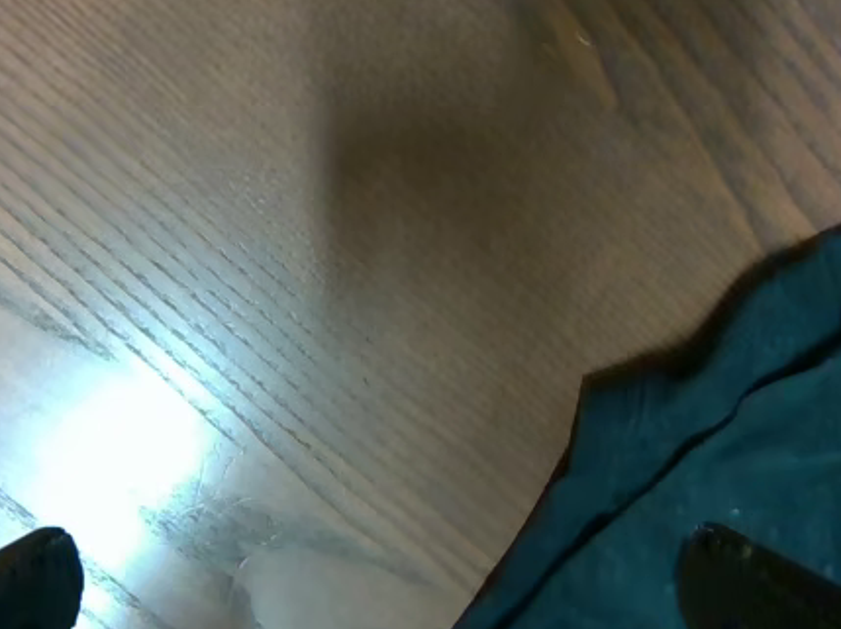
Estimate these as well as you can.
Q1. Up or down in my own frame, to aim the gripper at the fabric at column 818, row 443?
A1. Down.

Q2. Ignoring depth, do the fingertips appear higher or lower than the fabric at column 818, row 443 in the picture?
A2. Lower.

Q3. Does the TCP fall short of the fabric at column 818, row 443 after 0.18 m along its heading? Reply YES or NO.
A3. NO.

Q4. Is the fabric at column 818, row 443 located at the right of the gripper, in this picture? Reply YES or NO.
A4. YES.

